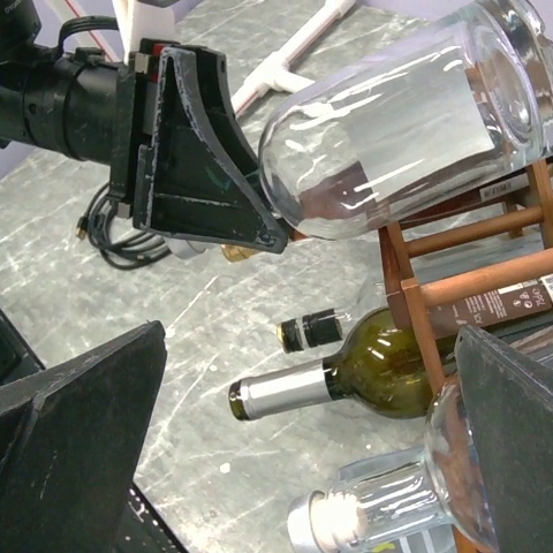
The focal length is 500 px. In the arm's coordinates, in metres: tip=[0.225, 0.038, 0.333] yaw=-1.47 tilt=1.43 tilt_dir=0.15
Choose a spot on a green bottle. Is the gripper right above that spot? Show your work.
Green bottle: pixel (373, 373)
Going straight down, the gripper lands at: (429, 494)
Error right in the picture: about -0.011 m
Error up in the picture: about 0.048 m
Picture right, in the arm's axes = (cos(yaw), sin(yaw)) = (cos(-1.47), sin(-1.47)) = (0.101, -0.995)
Picture up, in the arm's axes = (-sin(yaw), cos(yaw)) = (0.995, 0.101)
Move = error right * picture right + error up * picture up = -0.011 * (0.101, -0.995) + 0.048 * (0.995, 0.101) = (0.047, 0.016) m
New position = tip + move = (0.225, 0.038) + (0.047, 0.016) = (0.272, 0.054) m
Distance to move = sqrt(0.047^2 + 0.016^2) = 0.050 m
Lined up (within 0.02 m)? 0.050 >= 0.02, so no
